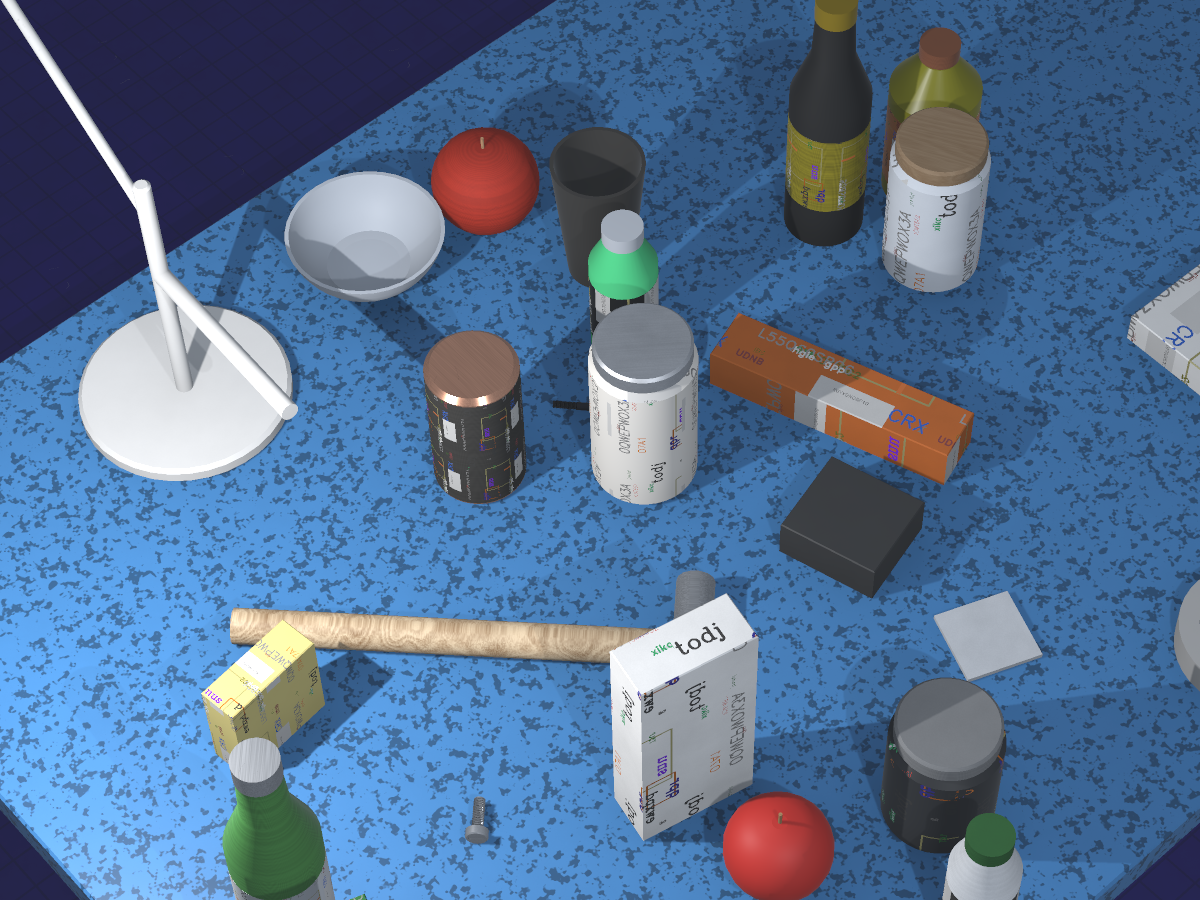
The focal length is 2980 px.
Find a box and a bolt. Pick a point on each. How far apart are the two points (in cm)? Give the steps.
Box: at (265, 692), depth ≈ 193.4 cm
Bolt: at (477, 825), depth ≈ 193.8 cm
Offset in the image plane ≈ 16.3 cm
Depth offset = 193.8 - 193.4 = 0.4 cm
Straight-line distance = √(offset in the image plane² + depth offset²) = √(16.3² + 0.4²) = 16.3 cm
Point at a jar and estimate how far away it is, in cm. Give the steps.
Position in the image: (643, 403)
Opposite edges: (589, 403), (697, 403)
Apparent size = 697 - 589 = 108 px
True size ≈ 7.4 cm
Depth = focal length × true size / apparent size = 2980 × 7.4 / 108 = 204.2 cm
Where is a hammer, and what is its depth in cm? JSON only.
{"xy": [462, 630], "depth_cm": 201.5}
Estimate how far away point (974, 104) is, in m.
2.179
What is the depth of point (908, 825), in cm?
191.5
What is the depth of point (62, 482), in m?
2.126
